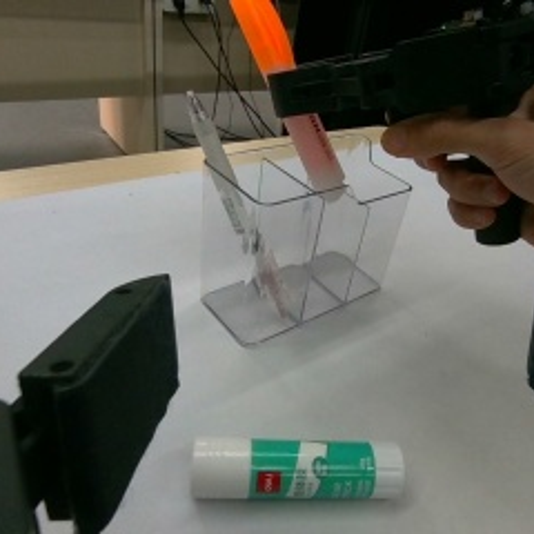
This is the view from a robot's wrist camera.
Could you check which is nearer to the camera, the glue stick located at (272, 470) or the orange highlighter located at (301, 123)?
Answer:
glue stick
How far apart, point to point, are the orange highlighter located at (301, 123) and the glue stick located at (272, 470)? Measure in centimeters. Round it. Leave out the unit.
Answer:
18
